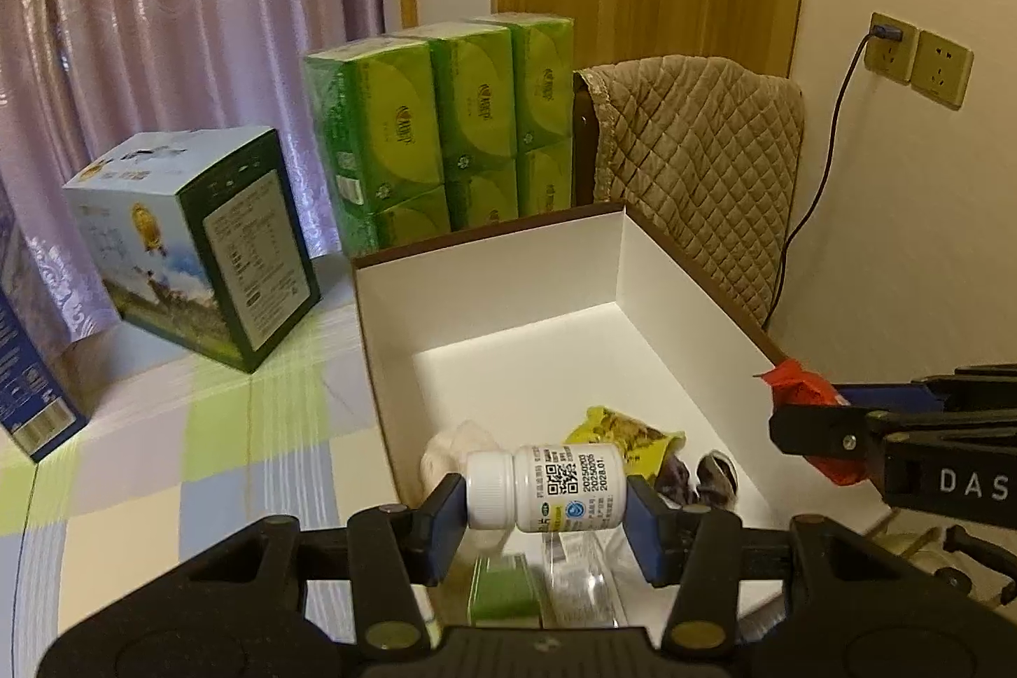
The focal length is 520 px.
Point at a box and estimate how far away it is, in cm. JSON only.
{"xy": [542, 36], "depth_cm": 42.1}
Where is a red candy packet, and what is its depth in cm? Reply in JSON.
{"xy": [795, 384], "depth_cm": 18.3}
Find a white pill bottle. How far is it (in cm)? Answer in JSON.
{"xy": [573, 485], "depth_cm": 14.4}
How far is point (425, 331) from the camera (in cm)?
45.9
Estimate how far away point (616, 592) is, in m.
0.313
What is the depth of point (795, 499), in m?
0.330
